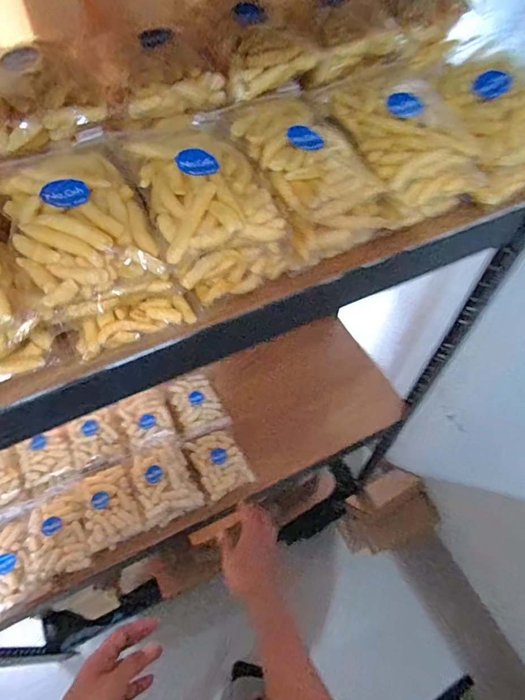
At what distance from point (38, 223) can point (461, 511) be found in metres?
1.259

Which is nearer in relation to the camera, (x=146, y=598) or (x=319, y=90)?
(x=319, y=90)

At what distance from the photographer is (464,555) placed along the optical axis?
119.4 cm

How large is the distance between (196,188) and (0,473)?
66.4 cm

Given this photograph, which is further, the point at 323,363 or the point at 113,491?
the point at 323,363

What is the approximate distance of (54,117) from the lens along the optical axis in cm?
30.5

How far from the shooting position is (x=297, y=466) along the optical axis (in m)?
0.812

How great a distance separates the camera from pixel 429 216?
1.248ft

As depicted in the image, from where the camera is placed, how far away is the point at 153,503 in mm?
709

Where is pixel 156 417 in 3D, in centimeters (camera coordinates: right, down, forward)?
(-18.6, 11.8, 78.8)

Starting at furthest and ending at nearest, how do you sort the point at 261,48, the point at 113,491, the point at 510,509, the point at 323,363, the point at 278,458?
the point at 510,509 → the point at 323,363 → the point at 278,458 → the point at 113,491 → the point at 261,48

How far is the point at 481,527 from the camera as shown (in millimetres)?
1132

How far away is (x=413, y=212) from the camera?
0.371 meters

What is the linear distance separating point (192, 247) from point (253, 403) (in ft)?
2.041

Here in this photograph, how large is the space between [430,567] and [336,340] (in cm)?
81.7

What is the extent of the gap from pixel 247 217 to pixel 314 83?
16.9cm

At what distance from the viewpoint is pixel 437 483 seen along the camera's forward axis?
128.6cm

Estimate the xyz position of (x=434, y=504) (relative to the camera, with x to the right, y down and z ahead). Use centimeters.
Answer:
(49.4, 44.5, 129.0)

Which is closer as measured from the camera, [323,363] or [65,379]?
[65,379]

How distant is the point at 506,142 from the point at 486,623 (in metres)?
1.228

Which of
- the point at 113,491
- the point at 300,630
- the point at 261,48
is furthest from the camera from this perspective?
the point at 300,630

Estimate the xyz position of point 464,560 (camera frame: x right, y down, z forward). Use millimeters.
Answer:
(536, 558, 1187)

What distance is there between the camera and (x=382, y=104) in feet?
1.161
